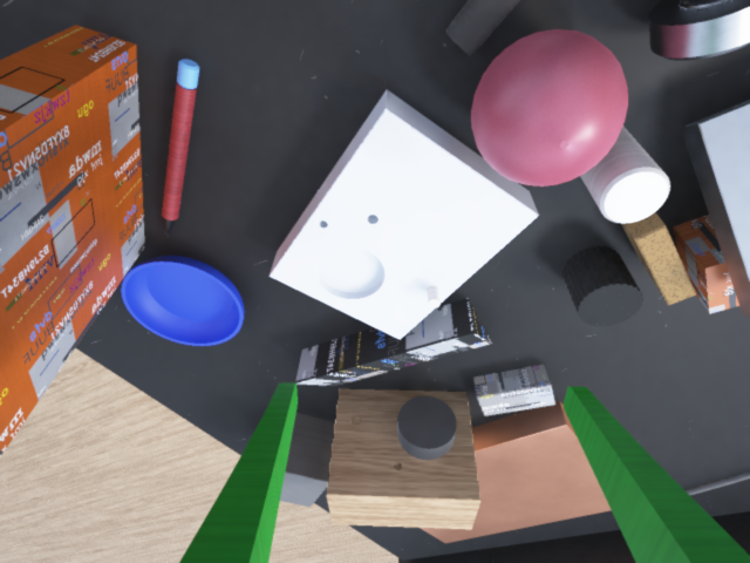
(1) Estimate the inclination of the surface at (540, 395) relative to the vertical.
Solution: 90°
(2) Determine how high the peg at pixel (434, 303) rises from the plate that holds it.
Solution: 1.1 centimeters
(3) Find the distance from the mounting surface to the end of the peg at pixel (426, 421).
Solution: 1.6 centimeters
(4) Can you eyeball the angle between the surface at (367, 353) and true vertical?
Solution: 0°
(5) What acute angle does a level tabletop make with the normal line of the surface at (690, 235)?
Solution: 0°
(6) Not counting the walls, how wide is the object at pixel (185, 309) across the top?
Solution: 6.9 centimeters
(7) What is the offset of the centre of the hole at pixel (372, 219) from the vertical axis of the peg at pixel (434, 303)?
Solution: 5.7 centimeters
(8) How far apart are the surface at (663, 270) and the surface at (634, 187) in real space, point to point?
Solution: 6.2 centimeters
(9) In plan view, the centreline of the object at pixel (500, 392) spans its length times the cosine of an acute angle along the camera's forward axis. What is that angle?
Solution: 66°
